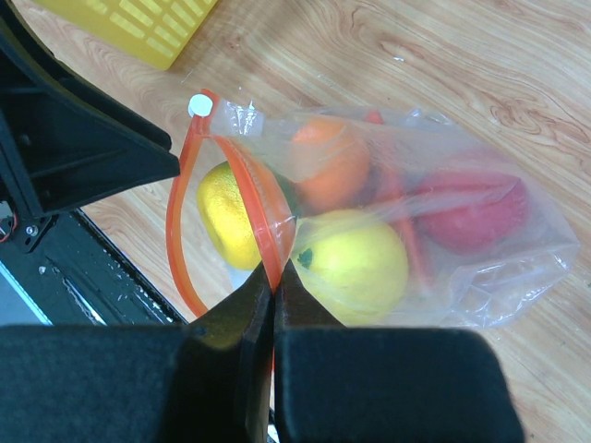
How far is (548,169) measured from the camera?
0.308m

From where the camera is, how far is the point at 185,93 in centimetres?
41.5

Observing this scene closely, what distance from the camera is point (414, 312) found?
31.0 cm

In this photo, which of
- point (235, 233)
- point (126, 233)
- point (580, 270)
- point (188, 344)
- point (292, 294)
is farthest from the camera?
point (126, 233)

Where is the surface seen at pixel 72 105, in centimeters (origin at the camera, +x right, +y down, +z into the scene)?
(-10.6, -5.5, 17.1)

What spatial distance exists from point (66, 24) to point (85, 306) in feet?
1.224

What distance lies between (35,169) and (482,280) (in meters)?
0.327

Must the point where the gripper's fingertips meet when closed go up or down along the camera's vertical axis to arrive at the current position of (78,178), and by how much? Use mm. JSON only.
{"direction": "up", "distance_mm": 42}

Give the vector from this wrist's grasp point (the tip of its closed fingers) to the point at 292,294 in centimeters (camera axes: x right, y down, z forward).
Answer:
(0.6, 0.1, -4.9)

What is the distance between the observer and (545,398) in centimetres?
29.6

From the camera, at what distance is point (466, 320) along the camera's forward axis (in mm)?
311

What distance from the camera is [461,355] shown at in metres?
0.032

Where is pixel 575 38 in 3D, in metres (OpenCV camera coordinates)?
(0.246, -0.158, 0.310)

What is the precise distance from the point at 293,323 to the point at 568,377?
0.329 metres

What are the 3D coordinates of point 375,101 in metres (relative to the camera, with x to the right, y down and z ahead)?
(0.081, -0.117, 0.354)

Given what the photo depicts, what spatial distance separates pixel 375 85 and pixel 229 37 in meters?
0.178

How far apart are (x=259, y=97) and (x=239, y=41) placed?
0.073 metres

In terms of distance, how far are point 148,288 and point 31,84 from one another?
293 millimetres

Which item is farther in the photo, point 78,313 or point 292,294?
point 78,313

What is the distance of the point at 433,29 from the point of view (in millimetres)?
343

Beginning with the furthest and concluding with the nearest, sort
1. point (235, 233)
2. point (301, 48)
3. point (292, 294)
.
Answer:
point (301, 48) > point (235, 233) > point (292, 294)

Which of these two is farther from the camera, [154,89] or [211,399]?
[154,89]

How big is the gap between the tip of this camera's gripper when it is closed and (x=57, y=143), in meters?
0.131

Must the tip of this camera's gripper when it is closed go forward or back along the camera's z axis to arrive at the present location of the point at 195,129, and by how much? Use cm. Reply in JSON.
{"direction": "forward", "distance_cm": 8.5}

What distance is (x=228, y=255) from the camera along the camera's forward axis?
0.737 feet

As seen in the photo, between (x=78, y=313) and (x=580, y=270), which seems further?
(x=78, y=313)

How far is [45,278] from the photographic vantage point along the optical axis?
44.7cm
